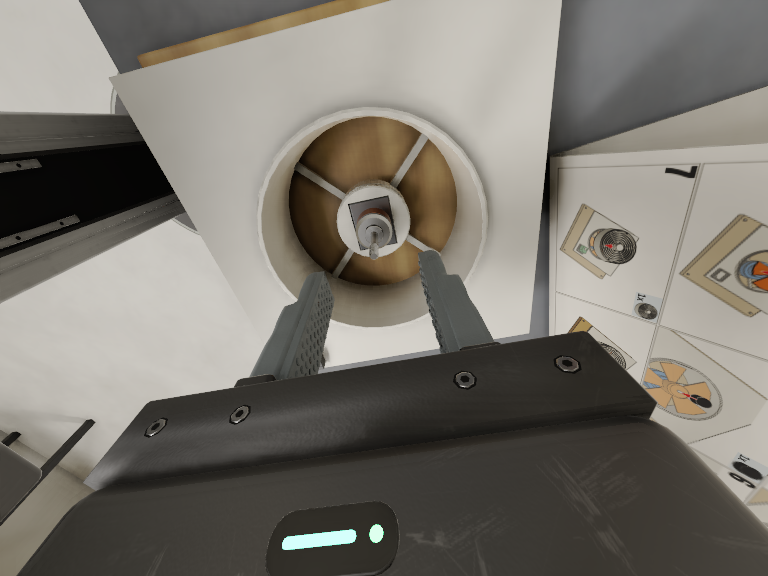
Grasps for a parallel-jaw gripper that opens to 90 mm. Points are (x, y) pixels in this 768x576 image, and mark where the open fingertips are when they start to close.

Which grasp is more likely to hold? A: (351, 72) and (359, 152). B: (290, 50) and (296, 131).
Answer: A

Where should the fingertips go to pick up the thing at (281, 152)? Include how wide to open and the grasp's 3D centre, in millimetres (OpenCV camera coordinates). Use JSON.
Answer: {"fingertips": [[355, 84], [361, 140]], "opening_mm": 27, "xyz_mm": [-14, -99, 156]}

